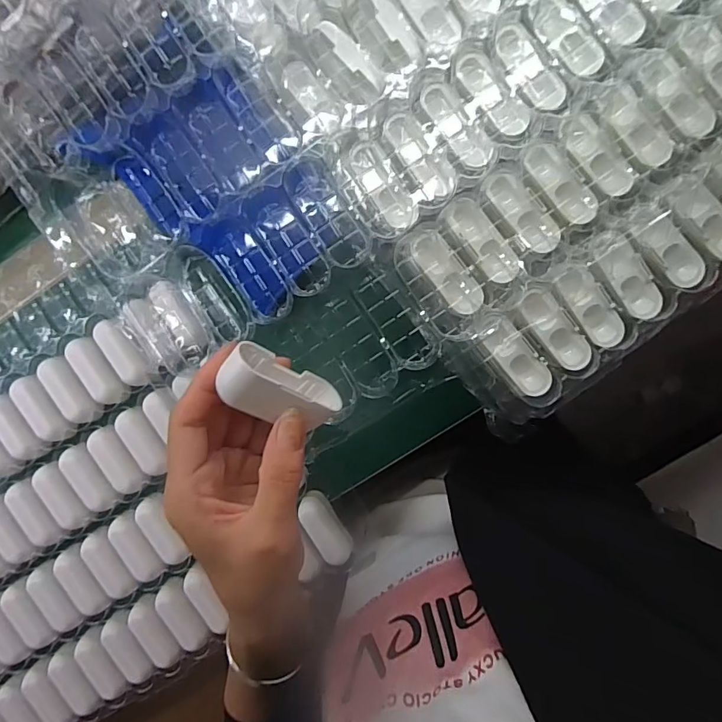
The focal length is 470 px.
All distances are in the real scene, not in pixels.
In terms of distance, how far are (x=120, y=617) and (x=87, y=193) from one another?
0.36 meters

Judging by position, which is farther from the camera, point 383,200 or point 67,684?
point 67,684

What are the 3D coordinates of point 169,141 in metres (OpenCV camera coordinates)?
(-0.127, -0.145, 0.309)

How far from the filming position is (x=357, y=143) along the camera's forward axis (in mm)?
319

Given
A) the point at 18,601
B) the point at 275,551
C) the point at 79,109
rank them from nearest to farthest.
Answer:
the point at 275,551
the point at 79,109
the point at 18,601

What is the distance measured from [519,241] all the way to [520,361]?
83 mm

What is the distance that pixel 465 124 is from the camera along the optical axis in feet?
1.04

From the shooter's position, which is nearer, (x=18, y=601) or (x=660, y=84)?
(x=660, y=84)

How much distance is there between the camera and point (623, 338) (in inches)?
12.69

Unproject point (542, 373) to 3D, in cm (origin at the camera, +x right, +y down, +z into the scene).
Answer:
(12.7, 0.8, 32.6)

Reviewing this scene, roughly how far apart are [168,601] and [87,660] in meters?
0.09

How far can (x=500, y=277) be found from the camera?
31.7cm

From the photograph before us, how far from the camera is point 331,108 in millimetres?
316

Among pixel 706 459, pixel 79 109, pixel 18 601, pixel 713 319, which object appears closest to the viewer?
pixel 79 109

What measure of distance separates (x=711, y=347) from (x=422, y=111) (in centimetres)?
112.1

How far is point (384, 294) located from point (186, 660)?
14.75 inches

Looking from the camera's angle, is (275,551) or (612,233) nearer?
(275,551)

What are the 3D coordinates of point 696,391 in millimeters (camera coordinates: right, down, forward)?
(800, 73, 1114)

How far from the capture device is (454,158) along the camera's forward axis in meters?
0.32

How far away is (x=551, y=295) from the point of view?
32.0 centimetres

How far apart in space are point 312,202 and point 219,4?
137mm

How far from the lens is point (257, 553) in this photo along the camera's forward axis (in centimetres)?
22.1

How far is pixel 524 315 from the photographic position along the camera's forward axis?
12.71 inches
